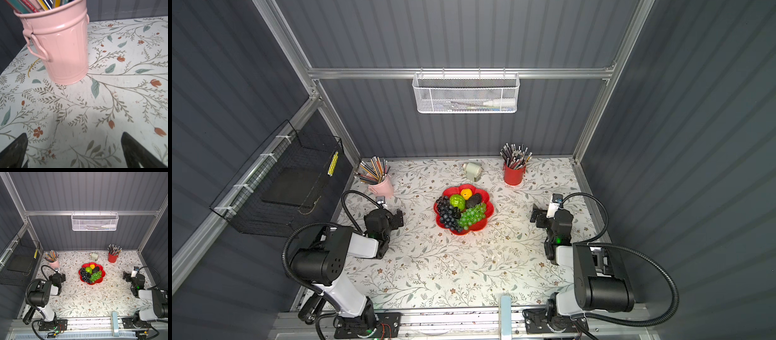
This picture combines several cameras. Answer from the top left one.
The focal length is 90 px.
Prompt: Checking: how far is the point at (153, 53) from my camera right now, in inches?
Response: Looks like 8.3 in.

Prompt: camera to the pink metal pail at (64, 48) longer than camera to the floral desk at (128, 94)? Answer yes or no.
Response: no

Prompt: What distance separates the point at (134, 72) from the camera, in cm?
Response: Roughly 18.7 cm.

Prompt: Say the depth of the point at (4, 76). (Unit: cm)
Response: 21.0 cm from the camera.

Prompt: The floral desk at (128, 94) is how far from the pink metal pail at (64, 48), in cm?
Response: Somewhere around 12.1 cm.

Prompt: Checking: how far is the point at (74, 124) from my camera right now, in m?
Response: Estimated at 0.139 m.

